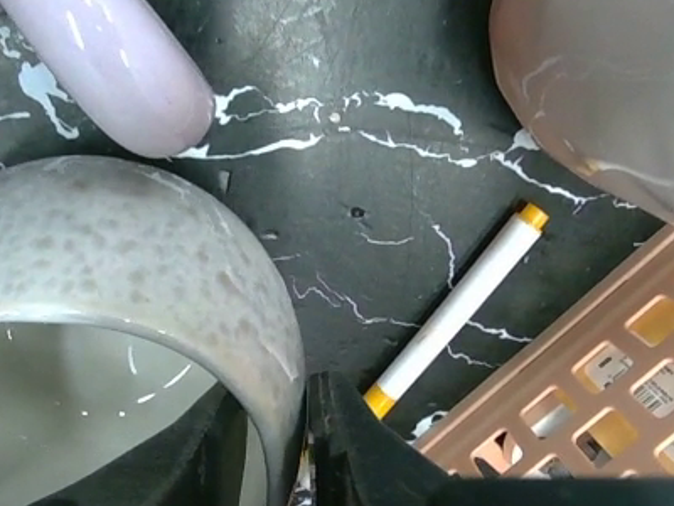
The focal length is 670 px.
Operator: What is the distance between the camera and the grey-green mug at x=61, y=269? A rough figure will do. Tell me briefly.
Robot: It's roughly 0.10 m from the lens.
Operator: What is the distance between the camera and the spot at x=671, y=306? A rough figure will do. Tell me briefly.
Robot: It's roughly 0.19 m from the lens.
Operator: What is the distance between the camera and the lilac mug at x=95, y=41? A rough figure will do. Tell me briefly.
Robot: It's roughly 0.09 m from the lens.
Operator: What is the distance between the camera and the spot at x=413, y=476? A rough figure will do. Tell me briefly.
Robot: It's roughly 0.08 m from the lens.
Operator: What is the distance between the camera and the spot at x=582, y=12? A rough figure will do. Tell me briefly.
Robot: It's roughly 0.13 m from the lens.
